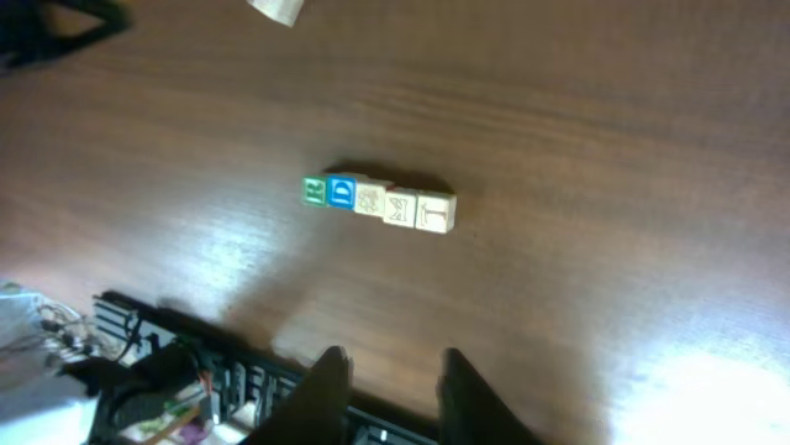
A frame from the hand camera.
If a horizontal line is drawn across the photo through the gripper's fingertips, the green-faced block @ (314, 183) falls above it.
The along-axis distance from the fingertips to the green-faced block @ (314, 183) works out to 30 centimeters.
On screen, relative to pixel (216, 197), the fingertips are lower.
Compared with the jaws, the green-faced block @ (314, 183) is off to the left.
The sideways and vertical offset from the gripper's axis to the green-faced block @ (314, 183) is 8 centimeters to the left and 6 centimeters down.
